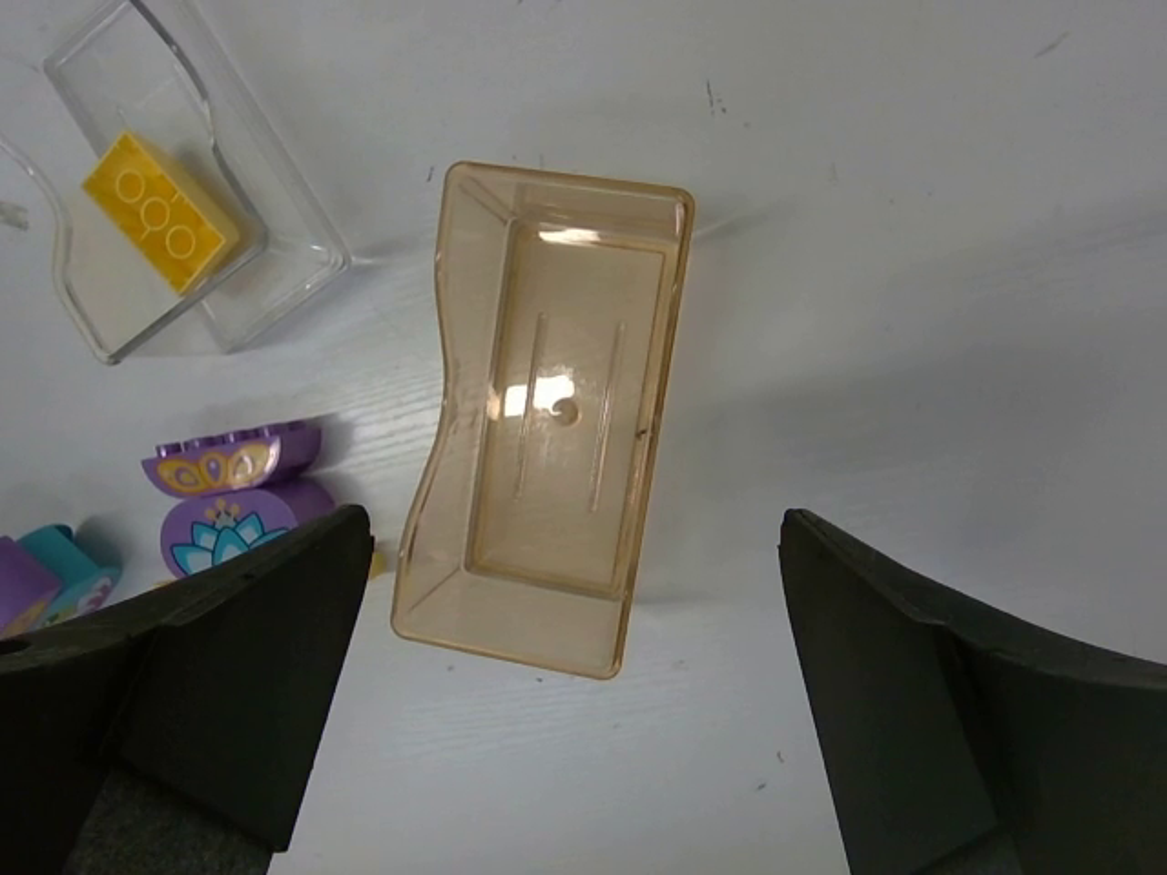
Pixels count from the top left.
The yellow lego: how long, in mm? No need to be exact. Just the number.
64
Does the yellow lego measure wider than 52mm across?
no
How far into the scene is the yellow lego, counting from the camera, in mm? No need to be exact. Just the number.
282
